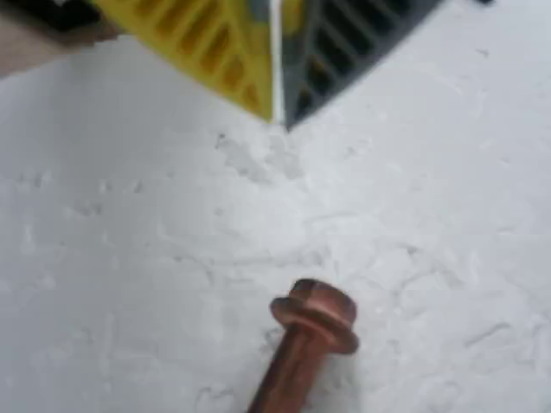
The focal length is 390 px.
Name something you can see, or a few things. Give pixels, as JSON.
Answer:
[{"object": "copper bolt", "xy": [306, 345]}]

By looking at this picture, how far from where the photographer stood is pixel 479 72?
0.596ft

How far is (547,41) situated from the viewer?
0.176 m

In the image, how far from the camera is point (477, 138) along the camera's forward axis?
0.640 ft

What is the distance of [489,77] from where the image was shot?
183 millimetres

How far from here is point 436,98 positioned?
0.612 feet

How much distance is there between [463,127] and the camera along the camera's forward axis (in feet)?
0.632
